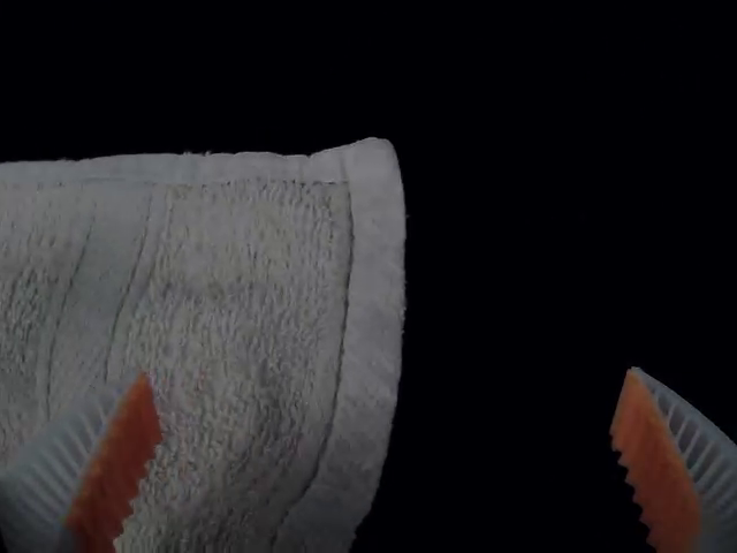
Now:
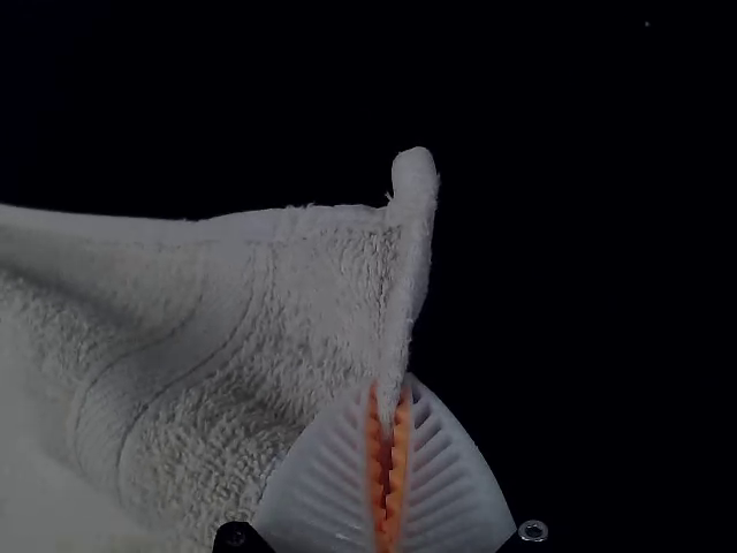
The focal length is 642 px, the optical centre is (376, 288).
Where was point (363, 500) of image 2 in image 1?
moved
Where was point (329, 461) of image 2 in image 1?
moved
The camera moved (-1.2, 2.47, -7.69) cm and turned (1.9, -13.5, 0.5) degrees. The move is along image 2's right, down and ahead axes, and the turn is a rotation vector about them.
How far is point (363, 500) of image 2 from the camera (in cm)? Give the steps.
In image 1: it moved, so can't triangulate
Depth by eye ≈ 9.7 cm
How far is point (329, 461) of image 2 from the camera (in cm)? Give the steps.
In image 1: it moved, so can't triangulate
Depth by eye ≈ 10.3 cm
